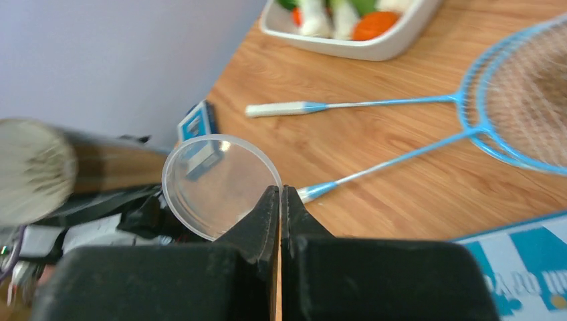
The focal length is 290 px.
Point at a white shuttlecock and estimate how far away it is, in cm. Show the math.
Location: (38, 160)
Opposite edges: (38, 122), (38, 219)
Size in the image = 219 − 122 = 97 px
Actual size ≈ 6.0 cm
Distance = focal length × actual size / size in the image = 290 × 6.0 / 97 = 17.9 cm
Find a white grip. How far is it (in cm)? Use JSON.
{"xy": [278, 108], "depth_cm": 58.8}
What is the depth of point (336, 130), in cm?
50.5
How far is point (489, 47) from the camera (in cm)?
39.3
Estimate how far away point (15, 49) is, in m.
0.599
